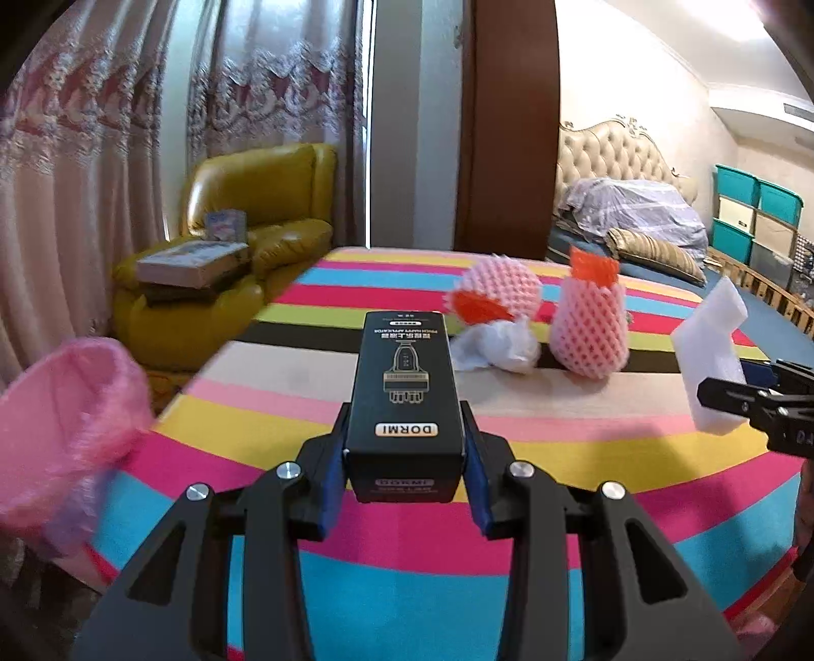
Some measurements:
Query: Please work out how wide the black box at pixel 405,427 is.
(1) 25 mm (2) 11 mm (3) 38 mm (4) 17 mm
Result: 3
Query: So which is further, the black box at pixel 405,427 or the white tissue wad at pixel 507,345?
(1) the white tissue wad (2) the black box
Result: 1
